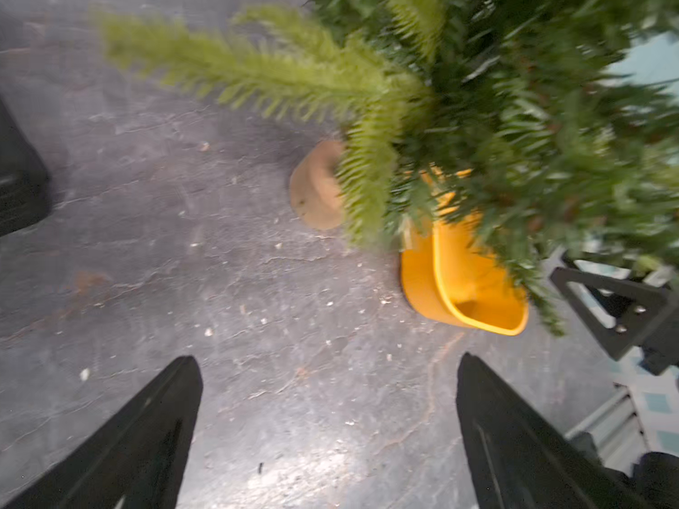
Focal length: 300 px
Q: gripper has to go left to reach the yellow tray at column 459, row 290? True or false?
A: false
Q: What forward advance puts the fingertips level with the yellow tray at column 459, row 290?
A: 27.9 cm
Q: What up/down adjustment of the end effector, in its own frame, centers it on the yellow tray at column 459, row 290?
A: down by 17.1 cm
